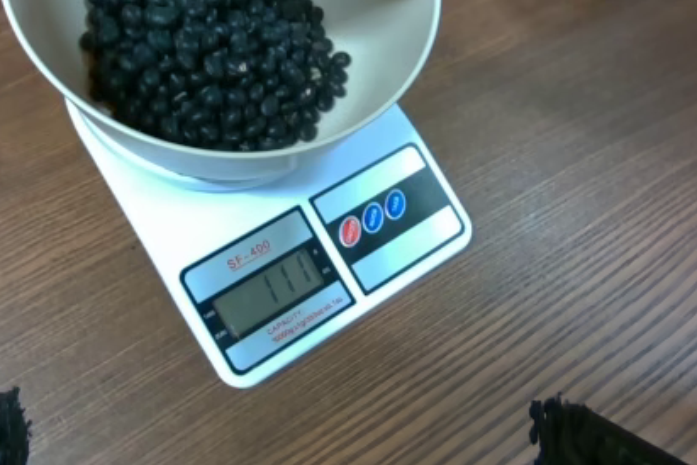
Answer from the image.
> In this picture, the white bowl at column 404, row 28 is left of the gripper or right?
Right
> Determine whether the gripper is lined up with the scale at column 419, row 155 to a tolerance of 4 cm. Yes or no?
No
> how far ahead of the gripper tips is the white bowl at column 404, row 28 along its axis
~17.8 cm
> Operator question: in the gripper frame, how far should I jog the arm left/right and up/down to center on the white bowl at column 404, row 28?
Right by 4.7 cm, up by 4.7 cm
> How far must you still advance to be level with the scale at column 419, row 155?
~20.9 cm
